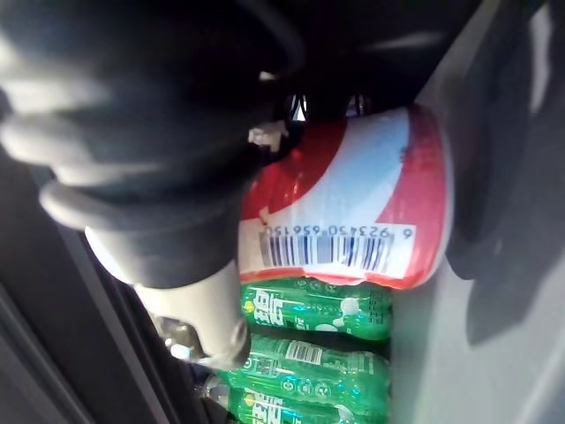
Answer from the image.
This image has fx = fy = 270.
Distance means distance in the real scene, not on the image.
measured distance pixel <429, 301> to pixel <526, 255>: 0.085 m.
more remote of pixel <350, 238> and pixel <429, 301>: Pixel <429, 301>.
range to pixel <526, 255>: 0.062 m.
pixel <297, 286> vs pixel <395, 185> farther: Pixel <297, 286>.
